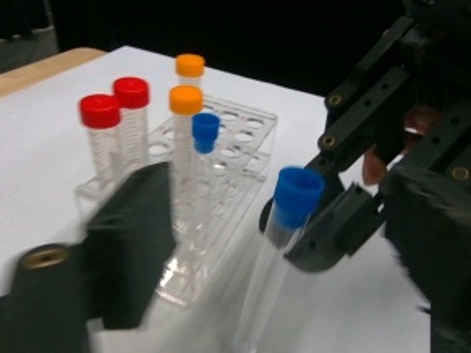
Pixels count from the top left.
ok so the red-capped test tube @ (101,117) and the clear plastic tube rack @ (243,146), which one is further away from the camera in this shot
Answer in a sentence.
The clear plastic tube rack sits farther back.

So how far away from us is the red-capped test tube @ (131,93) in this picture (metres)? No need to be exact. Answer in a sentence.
It's roughly 0.20 metres from the lens.

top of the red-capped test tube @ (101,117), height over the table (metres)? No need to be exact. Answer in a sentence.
It reaches 0.13 metres.

